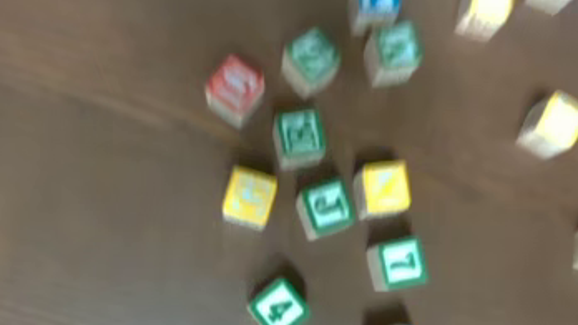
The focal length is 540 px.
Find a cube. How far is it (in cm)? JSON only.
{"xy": [279, 310], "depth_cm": 34.8}
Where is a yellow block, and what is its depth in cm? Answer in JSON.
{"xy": [386, 188], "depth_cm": 36.9}
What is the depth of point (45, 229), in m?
0.37
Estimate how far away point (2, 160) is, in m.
0.37
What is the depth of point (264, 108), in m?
0.40
